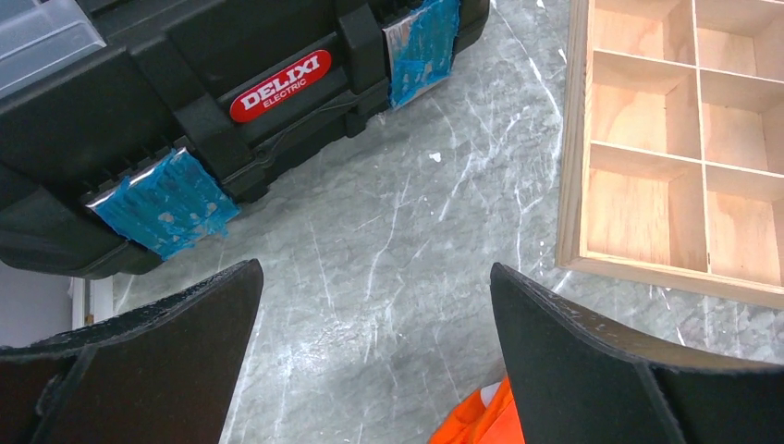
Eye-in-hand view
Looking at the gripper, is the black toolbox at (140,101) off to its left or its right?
left
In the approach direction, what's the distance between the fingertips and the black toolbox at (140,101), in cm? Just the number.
10.4
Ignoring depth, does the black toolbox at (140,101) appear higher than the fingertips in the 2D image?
yes
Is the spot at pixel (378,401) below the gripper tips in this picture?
yes
